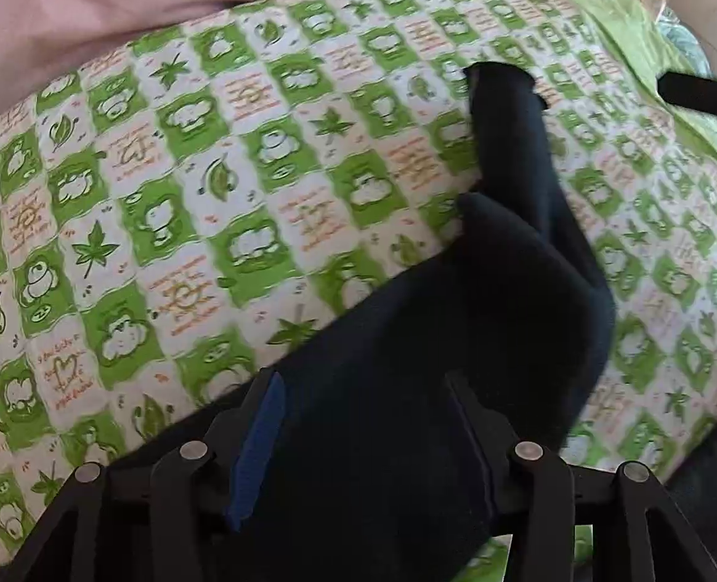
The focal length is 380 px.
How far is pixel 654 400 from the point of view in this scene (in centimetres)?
17.6

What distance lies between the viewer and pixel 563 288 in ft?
0.544

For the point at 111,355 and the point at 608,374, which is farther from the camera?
the point at 608,374

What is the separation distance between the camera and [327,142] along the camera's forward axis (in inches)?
8.64

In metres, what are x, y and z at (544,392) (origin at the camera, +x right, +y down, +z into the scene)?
(0.089, 0.050, 0.163)

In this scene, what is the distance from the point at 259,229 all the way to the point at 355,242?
0.052 meters

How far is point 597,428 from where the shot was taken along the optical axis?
17.2 centimetres

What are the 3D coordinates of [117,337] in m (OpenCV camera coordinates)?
(-0.119, 0.024, 0.160)

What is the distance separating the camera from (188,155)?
0.632ft

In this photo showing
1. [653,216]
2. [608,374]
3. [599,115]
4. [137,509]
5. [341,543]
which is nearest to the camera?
[137,509]

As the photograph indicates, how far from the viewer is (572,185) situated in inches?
9.43

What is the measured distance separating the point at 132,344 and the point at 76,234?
0.071m

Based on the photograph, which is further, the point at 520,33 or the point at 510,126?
the point at 520,33

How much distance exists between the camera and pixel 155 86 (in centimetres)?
19.2

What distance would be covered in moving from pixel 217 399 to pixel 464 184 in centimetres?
19.5

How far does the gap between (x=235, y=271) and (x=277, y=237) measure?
0.095 ft

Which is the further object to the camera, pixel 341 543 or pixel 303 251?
pixel 303 251

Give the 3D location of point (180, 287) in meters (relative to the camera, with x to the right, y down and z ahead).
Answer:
(-0.089, -0.001, 0.176)

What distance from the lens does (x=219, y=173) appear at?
19.6cm

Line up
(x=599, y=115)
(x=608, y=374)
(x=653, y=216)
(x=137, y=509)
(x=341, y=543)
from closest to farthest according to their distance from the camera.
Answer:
(x=137, y=509) < (x=341, y=543) < (x=608, y=374) < (x=653, y=216) < (x=599, y=115)

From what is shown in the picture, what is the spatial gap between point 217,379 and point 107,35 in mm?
249

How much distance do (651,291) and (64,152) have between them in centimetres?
39.5

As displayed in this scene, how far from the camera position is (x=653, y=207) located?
237mm
